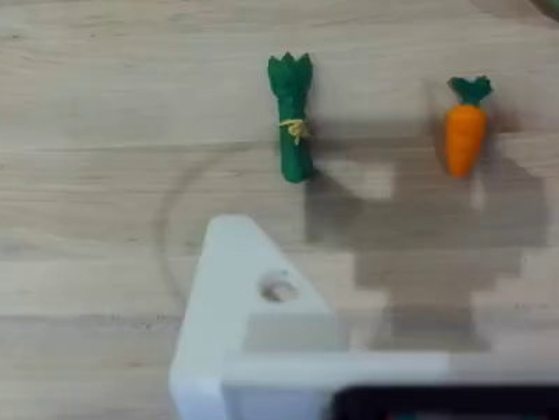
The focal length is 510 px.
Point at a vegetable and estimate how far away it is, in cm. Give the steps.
Position in the image: (288, 70)
Edge pixels: (289, 53), (292, 181)
Apparent size = √((292 − 289)² + (181 − 53)²) = 128 px
Actual size ≈ 10.2 cm
Depth = focal length × actual size ÷ apparent size = 510 × 10.2 ÷ 128 = 40.6 cm
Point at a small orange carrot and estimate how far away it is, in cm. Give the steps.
Position in the image: (465, 118)
Edge pixels: (460, 177), (471, 80)
Apparent size = √((471 − 460)² + (177 − 80)²) = 98 px
Actual size ≈ 7.5 cm
Depth = focal length × actual size ÷ apparent size = 510 × 7.5 ÷ 98 = 39.0 cm
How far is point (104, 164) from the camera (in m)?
0.42
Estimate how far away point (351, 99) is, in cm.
41.4
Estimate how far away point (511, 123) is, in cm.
40.7
